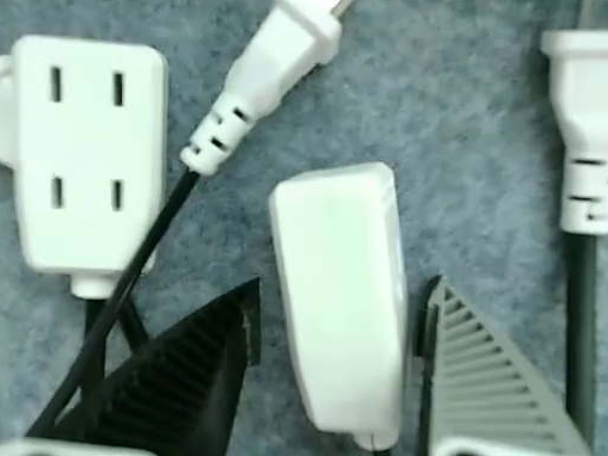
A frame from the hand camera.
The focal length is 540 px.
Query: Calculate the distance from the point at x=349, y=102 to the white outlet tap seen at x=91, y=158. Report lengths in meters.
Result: 0.052 meters
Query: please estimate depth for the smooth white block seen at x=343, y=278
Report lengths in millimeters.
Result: 92 millimeters
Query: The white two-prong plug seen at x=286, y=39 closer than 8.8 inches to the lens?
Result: yes
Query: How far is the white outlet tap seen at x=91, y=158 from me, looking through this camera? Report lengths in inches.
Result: 4.1 inches
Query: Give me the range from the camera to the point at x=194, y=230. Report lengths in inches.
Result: 4.7 inches
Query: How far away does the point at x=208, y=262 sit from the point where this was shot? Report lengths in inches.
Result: 4.7 inches
